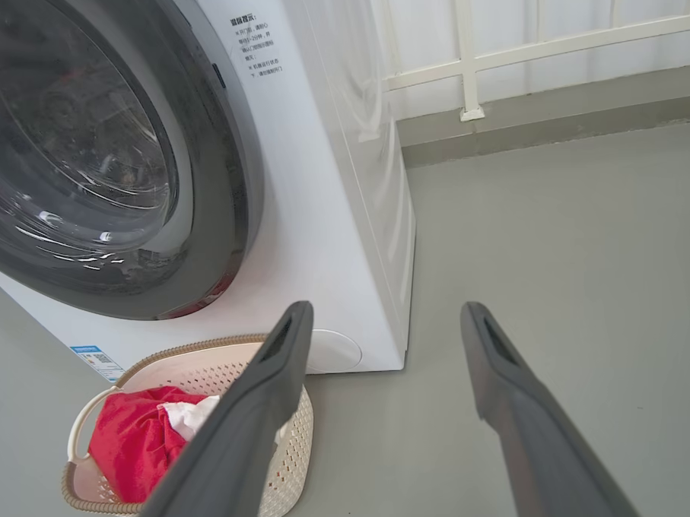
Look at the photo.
In terms of distance to the camera, which is greater: point (618, 67) or the cream basket located at (290, 450)? Answer: The more distant is point (618, 67).
In terms of distance to the camera, which is greater: the white railing located at (573, 39) or point (643, 406)? Answer: The more distant is the white railing located at (573, 39).
In terms of distance to the camera, which is greater: point (112, 417) or the white washing machine located at (329, 206)? Answer: The more distant is point (112, 417).
